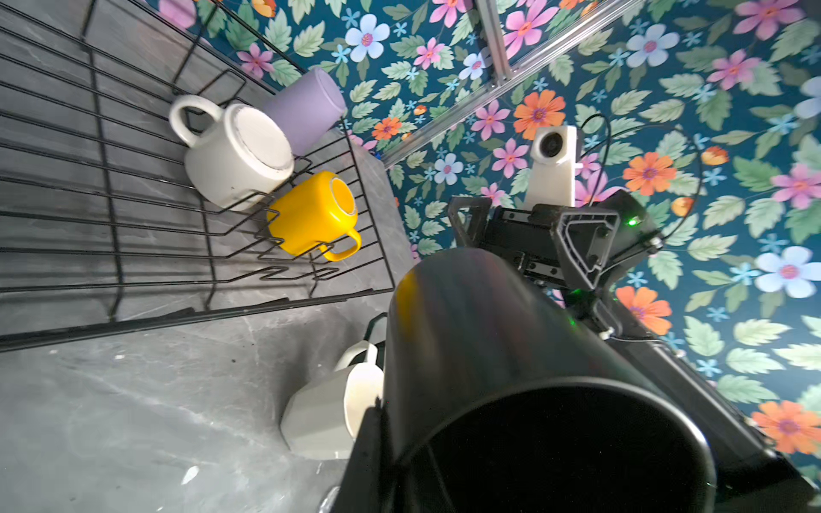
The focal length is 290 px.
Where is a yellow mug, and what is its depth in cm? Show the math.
Location: (317, 216)
Edges: (280, 247), (354, 202)
Size in pixels = sqrt((354 - 280)^2 + (247 - 202)^2) = 87 px
Real size ≈ 11.3 cm
Distance from the camera = focal length * real size / size in pixels = 290 * 11.3 / 87 = 37.7 cm
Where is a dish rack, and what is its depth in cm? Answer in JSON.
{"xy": [124, 255], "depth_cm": 25.7}
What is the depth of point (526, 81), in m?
0.764
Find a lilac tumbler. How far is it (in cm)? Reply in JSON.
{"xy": [306, 107], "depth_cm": 37.3}
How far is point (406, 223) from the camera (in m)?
0.923
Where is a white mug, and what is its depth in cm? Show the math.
Location: (237, 157)
Edges: (186, 172), (265, 114)
Size in pixels = sqrt((265 - 186)^2 + (172 - 114)^2) = 98 px
Real size ≈ 10.2 cm
Distance from the camera = focal length * real size / size in pixels = 290 * 10.2 / 98 = 30.2 cm
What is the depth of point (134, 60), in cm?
33.4
